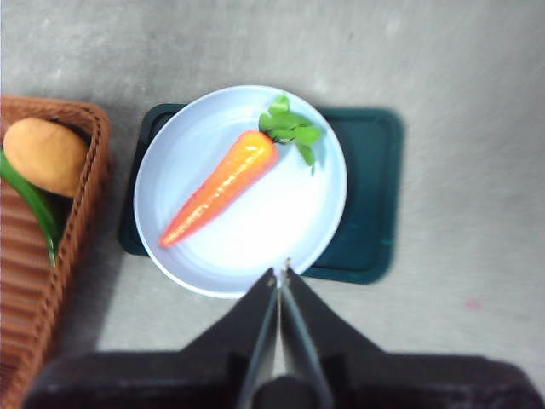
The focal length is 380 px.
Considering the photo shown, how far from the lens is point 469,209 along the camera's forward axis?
32.9 cm

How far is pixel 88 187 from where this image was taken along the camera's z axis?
13.29 inches

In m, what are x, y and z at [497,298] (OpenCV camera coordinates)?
(0.175, 0.077, 0.310)

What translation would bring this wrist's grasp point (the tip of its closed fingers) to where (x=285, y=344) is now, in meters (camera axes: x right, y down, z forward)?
(0.001, 0.012, -0.010)

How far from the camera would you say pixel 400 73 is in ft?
1.210

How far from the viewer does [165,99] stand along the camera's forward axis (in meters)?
0.416

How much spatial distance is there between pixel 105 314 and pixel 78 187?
5.02 inches

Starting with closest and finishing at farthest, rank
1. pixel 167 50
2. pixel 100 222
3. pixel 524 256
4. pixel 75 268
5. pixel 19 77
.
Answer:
pixel 524 256, pixel 75 268, pixel 100 222, pixel 167 50, pixel 19 77

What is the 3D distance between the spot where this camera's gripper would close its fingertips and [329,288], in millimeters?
224

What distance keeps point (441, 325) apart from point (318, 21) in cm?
31.4

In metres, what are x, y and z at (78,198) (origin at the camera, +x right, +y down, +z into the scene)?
(-0.175, -0.004, 0.337)

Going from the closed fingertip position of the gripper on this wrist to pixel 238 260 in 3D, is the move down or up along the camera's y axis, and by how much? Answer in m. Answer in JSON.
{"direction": "down", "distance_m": 0.023}

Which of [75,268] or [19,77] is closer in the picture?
[75,268]

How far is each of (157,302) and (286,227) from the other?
0.144 meters

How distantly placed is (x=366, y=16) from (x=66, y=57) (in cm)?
34.7

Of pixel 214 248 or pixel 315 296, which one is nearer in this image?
pixel 315 296

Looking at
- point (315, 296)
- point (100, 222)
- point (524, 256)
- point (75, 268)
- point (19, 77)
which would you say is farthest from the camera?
point (19, 77)

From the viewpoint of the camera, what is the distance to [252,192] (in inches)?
14.27

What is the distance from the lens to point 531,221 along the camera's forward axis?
0.317 m

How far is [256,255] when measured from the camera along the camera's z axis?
34.9 centimetres

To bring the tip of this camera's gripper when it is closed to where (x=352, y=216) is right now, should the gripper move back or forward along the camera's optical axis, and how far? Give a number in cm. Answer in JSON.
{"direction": "forward", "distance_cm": 22.1}

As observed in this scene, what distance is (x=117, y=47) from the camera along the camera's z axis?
445 mm

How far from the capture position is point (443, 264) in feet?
1.062

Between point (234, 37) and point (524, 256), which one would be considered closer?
point (524, 256)

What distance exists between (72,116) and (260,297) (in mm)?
338

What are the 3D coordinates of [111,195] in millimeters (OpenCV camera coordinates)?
(-175, -8, 402)
